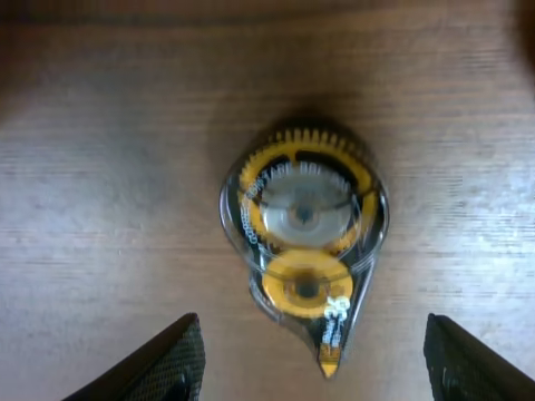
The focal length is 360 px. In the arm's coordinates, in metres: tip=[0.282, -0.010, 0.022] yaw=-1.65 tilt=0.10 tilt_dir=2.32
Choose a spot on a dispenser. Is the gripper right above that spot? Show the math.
Dispenser: pixel (302, 223)
Going straight down, the gripper lands at: (320, 282)
Offset right in the picture ≈ -0.005 m
Offset up in the picture ≈ 0.021 m
Picture right, in the arm's axes = (cos(yaw), sin(yaw)) = (cos(-1.65), sin(-1.65)) = (-0.079, -0.997)
Picture up, in the arm's axes = (-sin(yaw), cos(yaw)) = (0.997, -0.079)
Move = offset right · picture right + offset up · picture up = -0.005 · (-0.079, -0.997) + 0.021 · (0.997, -0.079) = (0.021, 0.003) m
Target = tip + move = (0.282, -0.010) + (0.021, 0.003) = (0.303, -0.007) m
Length of the move = √(0.021² + 0.003²) = 0.021 m
Lined up (within 0.02 m)? 0.021 ≥ 0.02, so no
